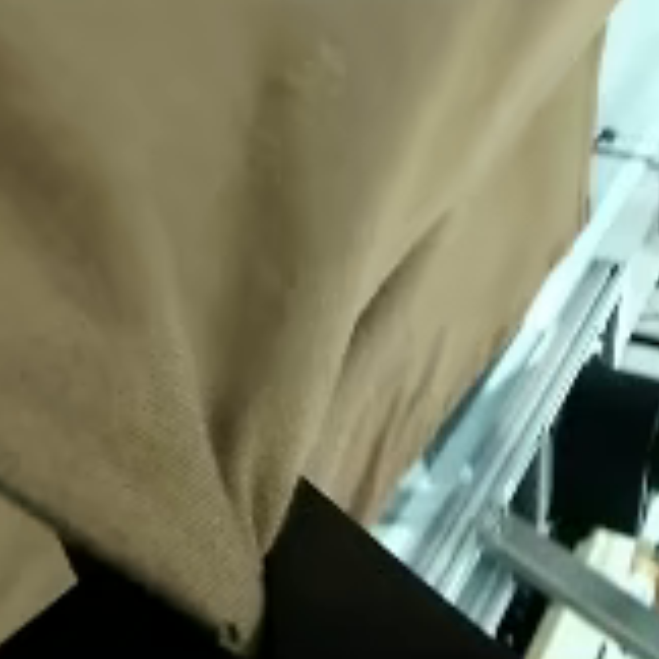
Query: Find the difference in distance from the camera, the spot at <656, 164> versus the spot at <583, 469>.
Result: About 23 centimetres
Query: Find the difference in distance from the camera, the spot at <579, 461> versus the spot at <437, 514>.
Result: About 15 centimetres
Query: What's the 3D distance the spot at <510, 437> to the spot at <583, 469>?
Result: About 9 centimetres
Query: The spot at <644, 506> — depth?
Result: About 78 centimetres
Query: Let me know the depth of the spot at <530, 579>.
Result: About 64 centimetres
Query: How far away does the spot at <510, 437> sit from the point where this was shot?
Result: About 73 centimetres
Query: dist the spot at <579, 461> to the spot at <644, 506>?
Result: About 6 centimetres
